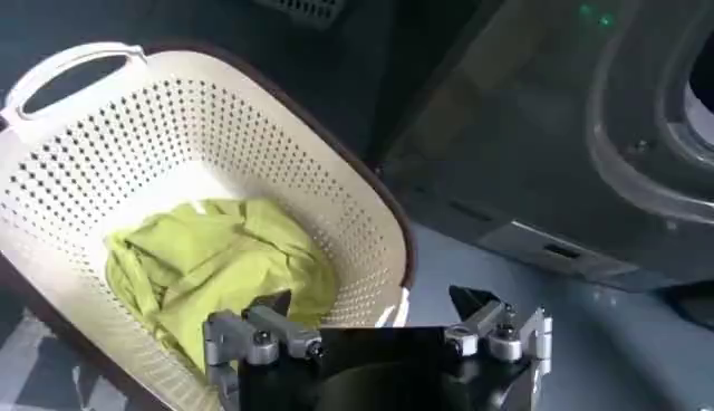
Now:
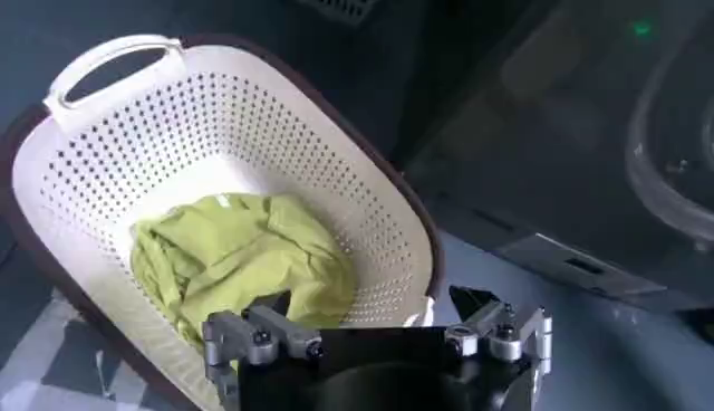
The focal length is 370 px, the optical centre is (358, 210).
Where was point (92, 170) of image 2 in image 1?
[58, 182]
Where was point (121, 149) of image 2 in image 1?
[88, 159]
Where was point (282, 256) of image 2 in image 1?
[260, 259]
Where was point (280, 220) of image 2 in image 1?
[257, 223]
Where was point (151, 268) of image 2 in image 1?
[126, 279]
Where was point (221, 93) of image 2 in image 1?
[189, 99]
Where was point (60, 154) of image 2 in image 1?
[22, 167]
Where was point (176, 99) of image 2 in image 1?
[143, 107]
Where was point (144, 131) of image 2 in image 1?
[111, 140]
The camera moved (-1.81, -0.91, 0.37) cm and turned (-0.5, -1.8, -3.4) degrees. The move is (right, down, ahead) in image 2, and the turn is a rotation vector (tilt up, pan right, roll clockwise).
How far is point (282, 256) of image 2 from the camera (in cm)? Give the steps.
In image 1: (260, 259)
Lens distortion: small
With the camera's turn undone = (260, 259) rotated by (0.5, 1.8, 3.4) degrees = (270, 250)
Disparity in x = 270 - 282 = -12 px
Pixels from centre = 270 - 358 = -88 px
Depth = (focal length * move right - pixels from centre * move ahead) / disparity = (370 * (-1.81) - (-88) * 0.37) / (-12) = (-669.7 - (-32.56)) / (-12) = -637.14 / (-12) = 53.1 cm
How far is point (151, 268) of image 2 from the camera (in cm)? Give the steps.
In image 1: (126, 279)
Lens distortion: small
With the camera's turn undone = (126, 279) rotated by (0.5, 1.8, 3.4) degrees = (139, 261)
Disparity in x = 139 - 151 = -12 px
Pixels from centre = 139 - 358 = -219 px
Depth = (focal length * move right - pixels from centre * move ahead) / disparity = (370 * (-1.81) - (-219) * 0.37) / (-12) = (-669.7 - (-81.03)) / (-12) = -588.67 / (-12) = 49.1 cm
